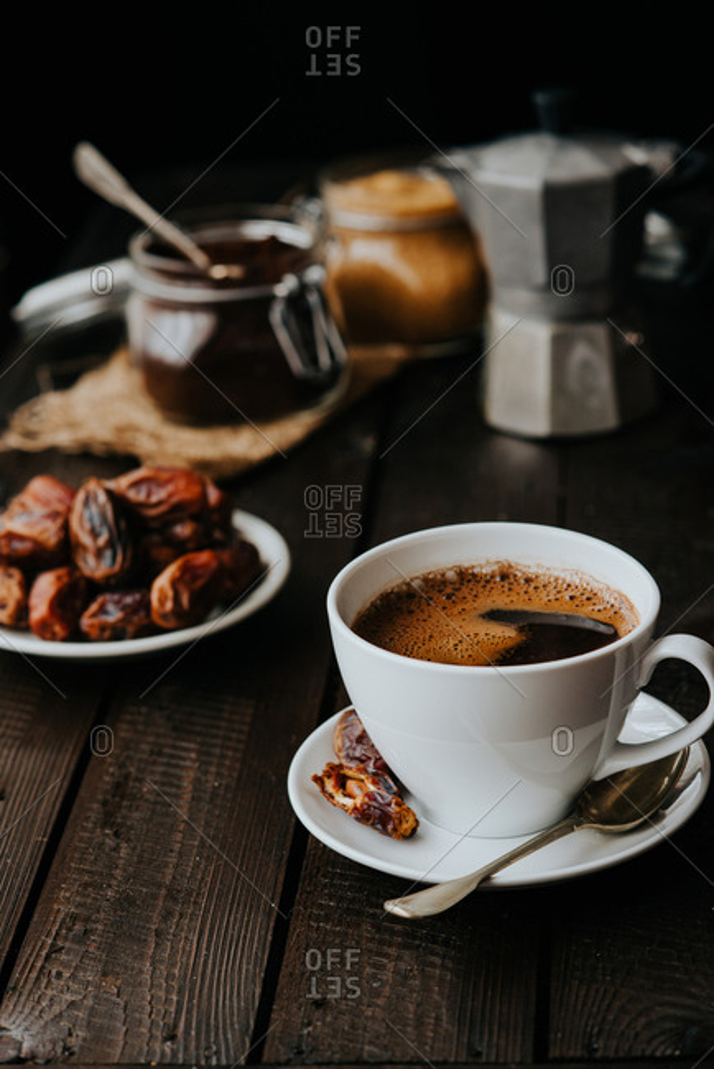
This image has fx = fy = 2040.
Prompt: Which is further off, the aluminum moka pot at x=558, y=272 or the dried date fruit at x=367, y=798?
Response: The aluminum moka pot is the farther one.

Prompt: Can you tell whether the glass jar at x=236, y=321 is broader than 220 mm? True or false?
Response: false

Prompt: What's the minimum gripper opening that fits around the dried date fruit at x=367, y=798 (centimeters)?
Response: Roughly 1.6 cm.

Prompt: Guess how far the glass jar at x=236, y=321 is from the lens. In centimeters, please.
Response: It's roughly 95.1 cm from the lens.

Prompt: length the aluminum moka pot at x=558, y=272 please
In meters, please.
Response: Approximately 0.157 m.

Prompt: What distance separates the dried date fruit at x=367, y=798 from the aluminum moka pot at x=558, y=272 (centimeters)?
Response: Around 39.6 cm.

